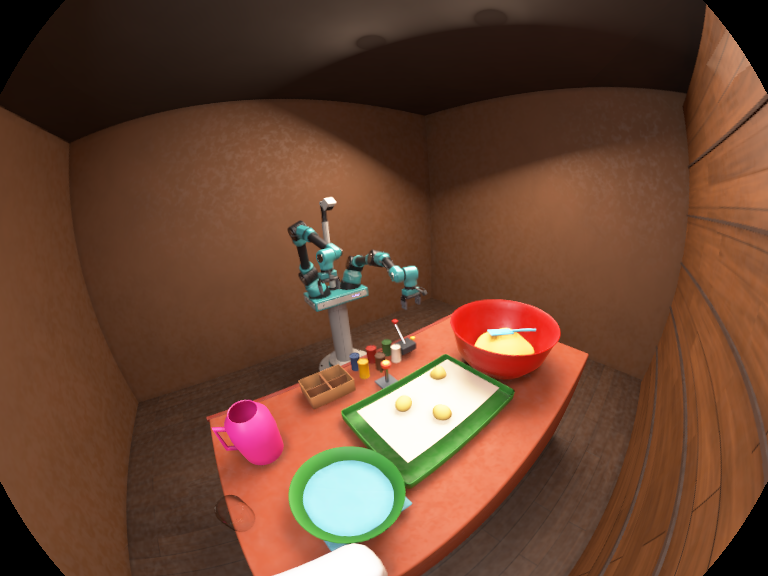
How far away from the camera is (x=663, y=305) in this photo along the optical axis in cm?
133.0

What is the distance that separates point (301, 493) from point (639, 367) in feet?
9.69

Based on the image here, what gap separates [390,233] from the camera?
3173 mm

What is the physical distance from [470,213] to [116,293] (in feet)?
12.88

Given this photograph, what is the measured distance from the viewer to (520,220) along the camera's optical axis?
244.5 centimetres

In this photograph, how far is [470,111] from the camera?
244.8cm

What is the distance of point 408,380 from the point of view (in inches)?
45.53

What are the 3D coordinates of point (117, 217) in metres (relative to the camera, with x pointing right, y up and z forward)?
(-2.323, 0.615, 1.334)

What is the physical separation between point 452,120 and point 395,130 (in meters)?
0.73

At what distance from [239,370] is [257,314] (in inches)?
26.57

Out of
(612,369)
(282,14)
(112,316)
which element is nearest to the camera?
(282,14)

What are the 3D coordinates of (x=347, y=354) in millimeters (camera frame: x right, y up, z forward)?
(-335, -610, 2309)

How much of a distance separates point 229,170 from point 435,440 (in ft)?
8.24

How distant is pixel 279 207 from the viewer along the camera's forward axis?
7.522 feet

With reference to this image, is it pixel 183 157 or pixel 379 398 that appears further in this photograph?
pixel 183 157

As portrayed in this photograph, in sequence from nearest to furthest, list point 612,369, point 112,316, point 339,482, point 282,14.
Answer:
point 339,482 → point 282,14 → point 112,316 → point 612,369

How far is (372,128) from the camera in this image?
2.62m

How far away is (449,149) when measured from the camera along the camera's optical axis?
289.1 centimetres

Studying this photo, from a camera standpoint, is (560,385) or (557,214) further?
(557,214)

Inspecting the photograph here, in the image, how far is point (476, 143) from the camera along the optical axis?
2.56m

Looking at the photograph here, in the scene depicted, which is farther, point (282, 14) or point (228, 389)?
point (228, 389)

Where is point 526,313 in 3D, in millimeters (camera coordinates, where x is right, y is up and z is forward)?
(817, -146, 1327)

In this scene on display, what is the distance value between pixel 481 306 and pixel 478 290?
1.86 m
